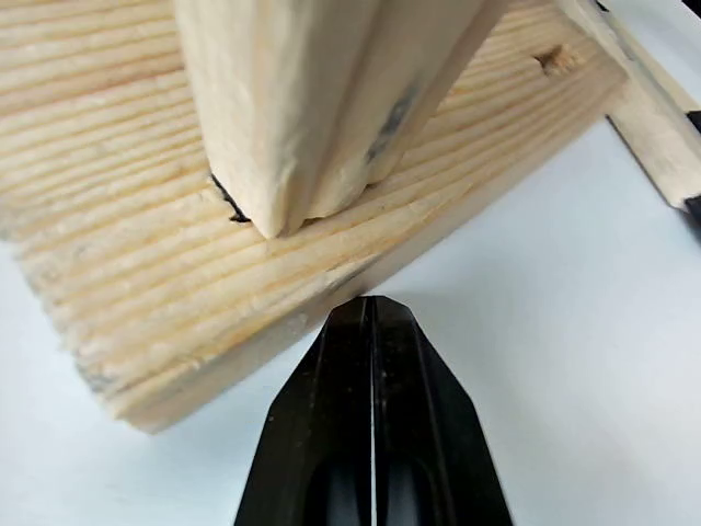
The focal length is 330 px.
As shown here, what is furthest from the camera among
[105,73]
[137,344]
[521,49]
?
[521,49]

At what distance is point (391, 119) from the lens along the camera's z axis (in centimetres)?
6.7

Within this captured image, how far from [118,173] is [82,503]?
0.076 m

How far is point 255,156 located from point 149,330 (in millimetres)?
41

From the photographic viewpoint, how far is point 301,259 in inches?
3.25

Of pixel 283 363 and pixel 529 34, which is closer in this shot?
pixel 283 363

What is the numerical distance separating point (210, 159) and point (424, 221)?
5.9 cm

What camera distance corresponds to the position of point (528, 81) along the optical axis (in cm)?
13.6

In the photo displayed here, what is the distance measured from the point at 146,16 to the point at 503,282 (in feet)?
0.444

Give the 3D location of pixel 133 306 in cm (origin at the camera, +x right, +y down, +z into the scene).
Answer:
(-4.7, 0.4, 6.9)

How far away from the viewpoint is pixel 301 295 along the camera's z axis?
0.080m

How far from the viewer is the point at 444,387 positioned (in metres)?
0.062

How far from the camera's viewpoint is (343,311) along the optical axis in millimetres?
73

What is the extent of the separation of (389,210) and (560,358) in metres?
0.077

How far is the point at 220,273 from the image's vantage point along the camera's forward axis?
0.075 metres

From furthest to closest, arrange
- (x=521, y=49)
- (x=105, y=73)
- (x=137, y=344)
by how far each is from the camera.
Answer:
(x=521, y=49)
(x=105, y=73)
(x=137, y=344)

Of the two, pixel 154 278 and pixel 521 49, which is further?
pixel 521 49

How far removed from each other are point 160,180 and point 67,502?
0.243 feet

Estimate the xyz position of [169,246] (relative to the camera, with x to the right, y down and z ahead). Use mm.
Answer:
(-43, -9, 74)

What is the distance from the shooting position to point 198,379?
7.1cm

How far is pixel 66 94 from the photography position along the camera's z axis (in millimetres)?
90

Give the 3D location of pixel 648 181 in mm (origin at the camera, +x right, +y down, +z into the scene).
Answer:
(153, -55, 177)
